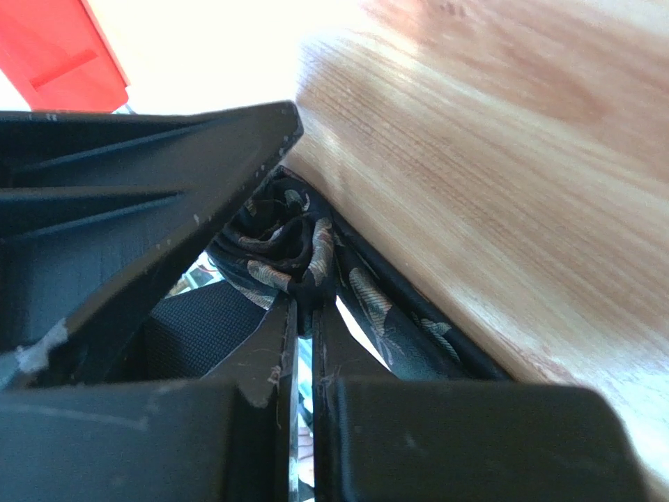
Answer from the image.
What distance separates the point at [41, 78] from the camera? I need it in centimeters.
33.9 centimeters
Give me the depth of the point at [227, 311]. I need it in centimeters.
18.3 centimeters
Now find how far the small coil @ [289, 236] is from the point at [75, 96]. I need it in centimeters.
32.8 centimeters
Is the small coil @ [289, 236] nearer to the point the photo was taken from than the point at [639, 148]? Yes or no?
no
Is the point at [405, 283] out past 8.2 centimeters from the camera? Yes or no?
yes
